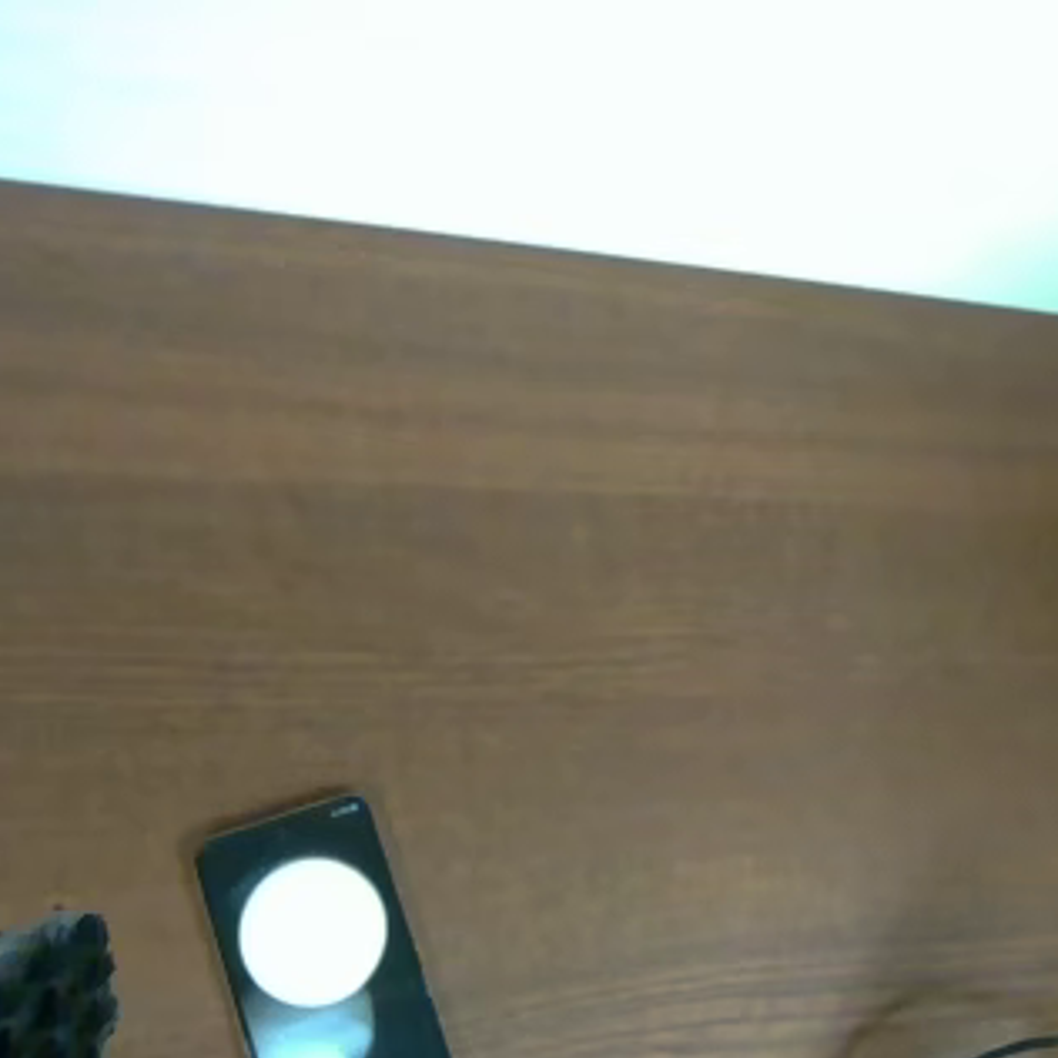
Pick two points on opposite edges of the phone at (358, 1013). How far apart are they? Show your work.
Physical span ~ 7.0 cm
Endpoints: (250, 1049), (428, 990)
Apparent span = sqrt((428 - 250)**2 + (1049 - 990)**2) = 188 px
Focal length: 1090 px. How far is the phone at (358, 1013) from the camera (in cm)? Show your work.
Depth = focal length * physical span / apparent span = 1090 * 7.0 / 188 = 40.6 cm
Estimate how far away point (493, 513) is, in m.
0.533
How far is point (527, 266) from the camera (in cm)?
59.4
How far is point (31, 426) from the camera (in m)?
0.468
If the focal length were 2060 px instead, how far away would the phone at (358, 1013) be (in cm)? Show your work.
Depth = focal length * physical span / apparent span = 2060 * 7.0 / 188 = 76.7 cm
